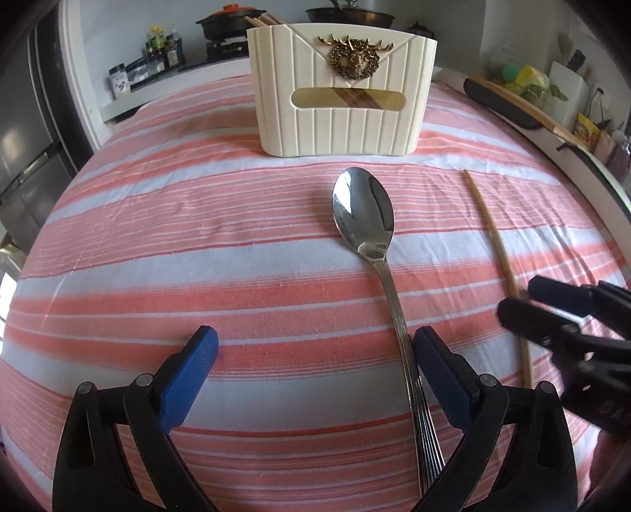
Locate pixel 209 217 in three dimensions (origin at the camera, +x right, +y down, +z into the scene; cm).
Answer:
(-7.5, -3.1, 16.2)

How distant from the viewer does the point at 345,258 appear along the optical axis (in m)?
0.14

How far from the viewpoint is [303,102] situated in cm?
16.6

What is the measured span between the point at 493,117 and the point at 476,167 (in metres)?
0.36

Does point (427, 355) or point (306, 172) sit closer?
point (427, 355)

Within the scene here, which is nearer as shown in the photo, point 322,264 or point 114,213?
point 322,264

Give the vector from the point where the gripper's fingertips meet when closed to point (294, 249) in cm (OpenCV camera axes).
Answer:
(-1.1, -4.2, 1.5)

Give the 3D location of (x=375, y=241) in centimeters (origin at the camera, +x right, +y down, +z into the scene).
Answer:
(3.7, -1.2, 14.3)

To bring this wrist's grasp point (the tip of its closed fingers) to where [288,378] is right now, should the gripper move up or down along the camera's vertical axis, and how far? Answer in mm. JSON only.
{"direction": "down", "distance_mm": 19}

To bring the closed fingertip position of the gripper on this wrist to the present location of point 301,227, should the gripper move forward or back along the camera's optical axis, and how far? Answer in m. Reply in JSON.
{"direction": "forward", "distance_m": 0.025}

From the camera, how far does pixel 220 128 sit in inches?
10.02

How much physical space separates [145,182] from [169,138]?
103 millimetres

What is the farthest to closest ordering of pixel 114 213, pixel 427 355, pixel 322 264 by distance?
pixel 114 213 > pixel 322 264 > pixel 427 355

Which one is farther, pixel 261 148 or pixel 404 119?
pixel 261 148

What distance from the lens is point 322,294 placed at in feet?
0.42

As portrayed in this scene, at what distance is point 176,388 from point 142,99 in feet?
2.41

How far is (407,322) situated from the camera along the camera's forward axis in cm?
11.6

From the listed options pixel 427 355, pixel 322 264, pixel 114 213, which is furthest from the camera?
pixel 114 213

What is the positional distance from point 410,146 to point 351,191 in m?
0.11

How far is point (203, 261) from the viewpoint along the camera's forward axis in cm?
14.0

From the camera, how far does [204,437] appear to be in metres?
0.08

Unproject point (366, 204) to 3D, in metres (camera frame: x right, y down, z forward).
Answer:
(0.034, -0.036, 0.150)

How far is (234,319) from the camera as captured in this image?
119 millimetres

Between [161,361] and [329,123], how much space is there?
0.21 m

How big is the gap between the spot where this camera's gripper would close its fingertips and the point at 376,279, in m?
0.04

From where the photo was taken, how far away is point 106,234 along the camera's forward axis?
15.7cm
